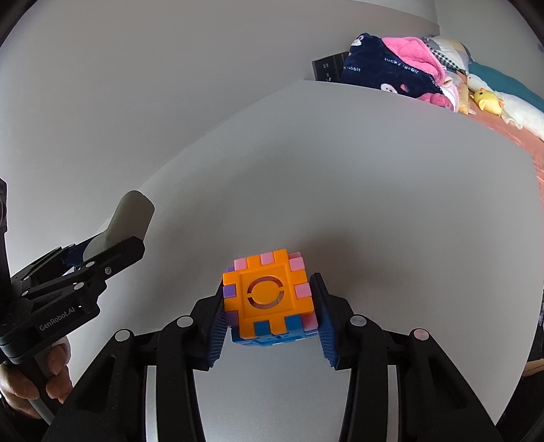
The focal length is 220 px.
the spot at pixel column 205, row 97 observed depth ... 31.5 cm.
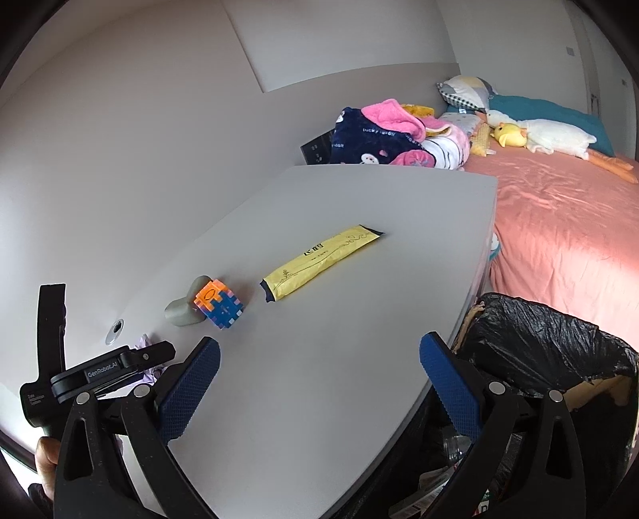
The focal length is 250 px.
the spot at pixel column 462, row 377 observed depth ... 7.0 cm.
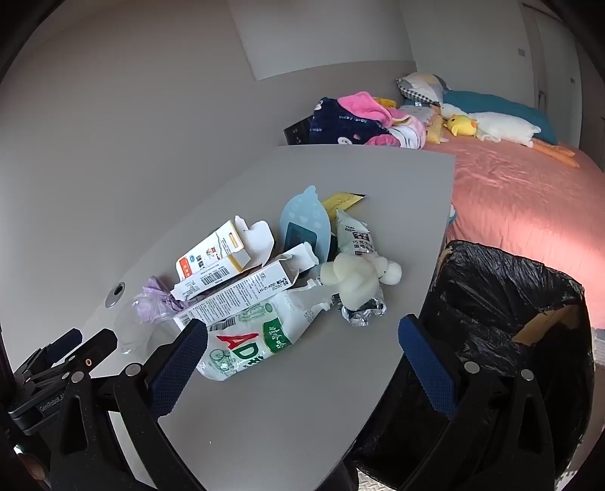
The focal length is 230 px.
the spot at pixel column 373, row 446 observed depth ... 17.5 cm.
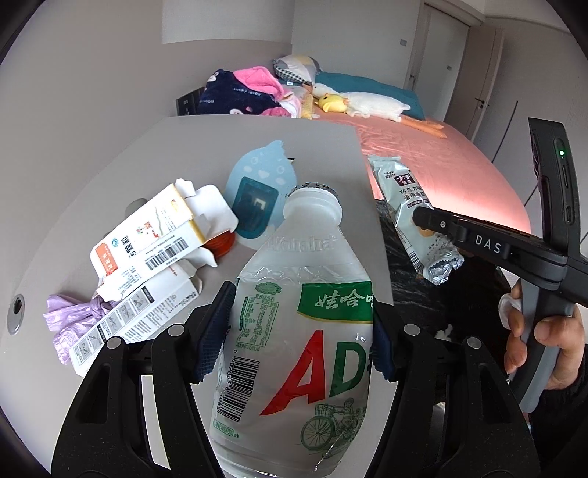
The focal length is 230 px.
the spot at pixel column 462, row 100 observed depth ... 204.5 cm.
